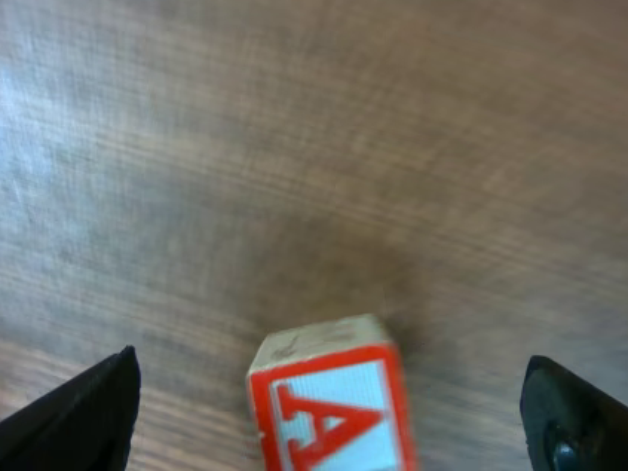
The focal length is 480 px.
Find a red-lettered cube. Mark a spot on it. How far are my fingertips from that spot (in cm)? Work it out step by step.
Where the fingertips would meet: at (329, 379), depth ~ 9.5 cm
Red-lettered cube: at (324, 379), depth ~ 9.3 cm
Forward = object depth - fingertip depth = 9.3 - 9.5 = -0.2 cm
Right of the fingertips ~ -0.1 cm
Down from the fingertips ~ 0.0 cm
Distance = sqrt(forward**2 + right**2 + down**2) = sqrt((-0.2)**2 + (-0.1)**2 + 0.0**2) = 0.2 cm
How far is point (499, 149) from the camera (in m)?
0.128
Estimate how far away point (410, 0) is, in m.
0.130
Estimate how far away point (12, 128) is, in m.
0.126
